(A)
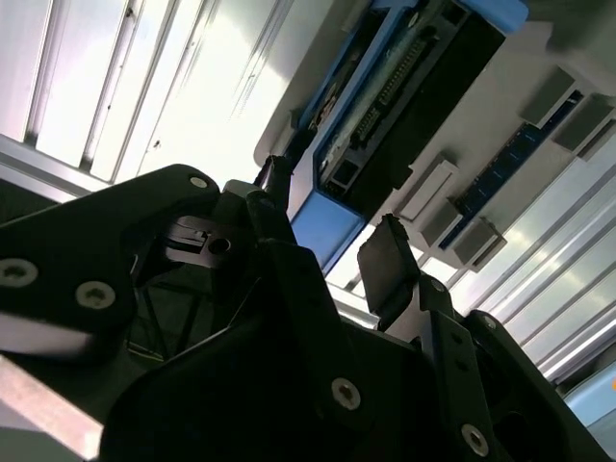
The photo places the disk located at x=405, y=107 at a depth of 117 millimetres.
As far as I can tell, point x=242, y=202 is 113 millimetres from the camera.
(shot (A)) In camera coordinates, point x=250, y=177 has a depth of 293 millimetres.
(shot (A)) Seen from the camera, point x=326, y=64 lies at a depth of 252 millimetres.
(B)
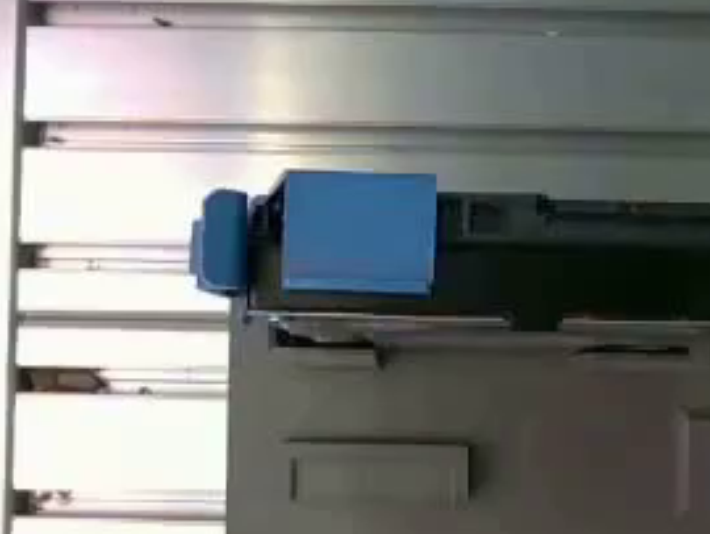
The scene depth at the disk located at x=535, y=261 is 181 millimetres.
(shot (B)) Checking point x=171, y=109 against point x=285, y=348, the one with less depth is point x=285, y=348.
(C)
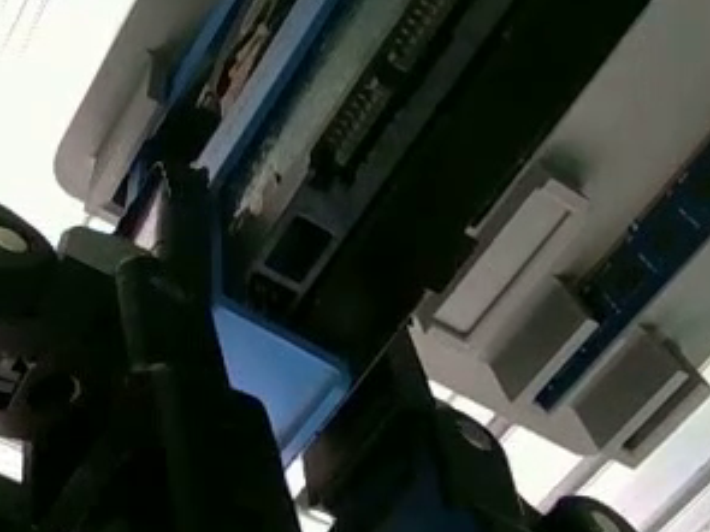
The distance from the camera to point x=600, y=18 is 105 millimetres.
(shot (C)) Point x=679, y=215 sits 284 millimetres from the camera.
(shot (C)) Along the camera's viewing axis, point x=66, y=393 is 107 millimetres out.
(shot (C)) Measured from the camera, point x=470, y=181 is 112 millimetres away.
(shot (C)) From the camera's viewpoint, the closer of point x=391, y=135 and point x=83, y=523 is point x=83, y=523.
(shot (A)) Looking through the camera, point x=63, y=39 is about 242 millimetres away.
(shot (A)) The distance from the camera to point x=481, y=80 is 253 millimetres.
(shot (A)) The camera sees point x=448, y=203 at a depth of 295 millimetres.
